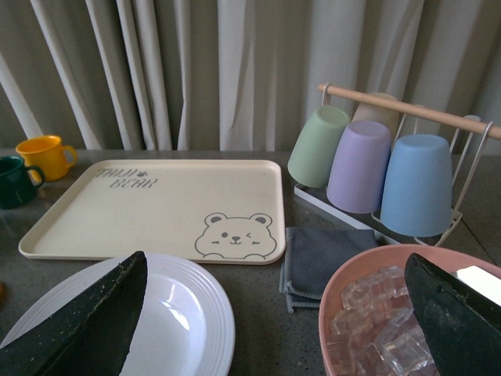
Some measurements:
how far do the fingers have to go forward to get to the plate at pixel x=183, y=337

Looks like 5.0 in.

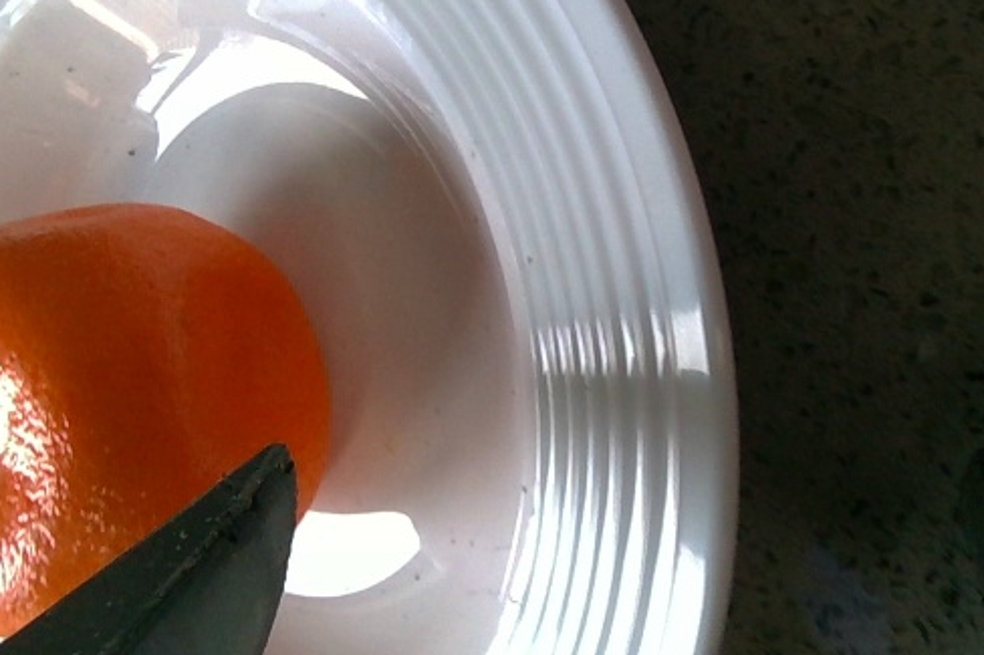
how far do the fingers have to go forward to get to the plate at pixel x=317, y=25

Looks like 2.5 in.

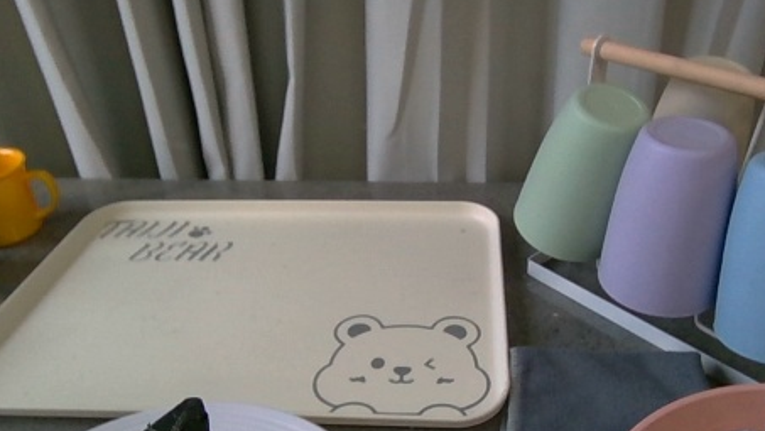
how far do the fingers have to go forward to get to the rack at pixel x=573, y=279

Looks like 14.6 in.

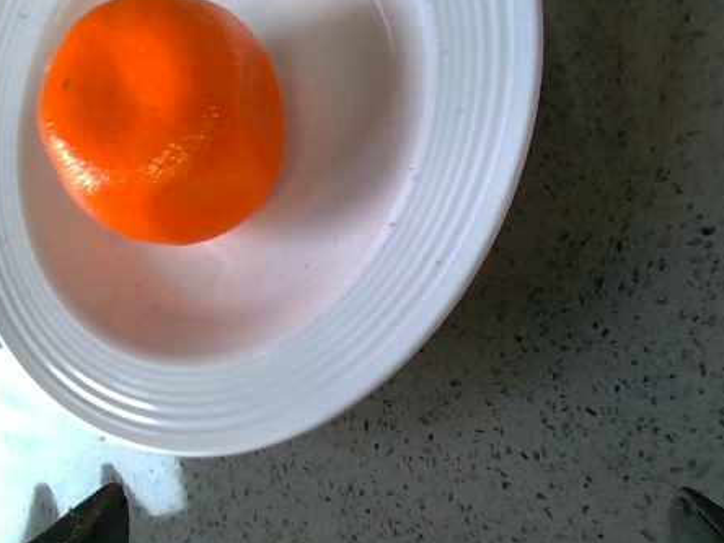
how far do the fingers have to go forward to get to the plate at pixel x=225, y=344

Looks like 4.4 in.

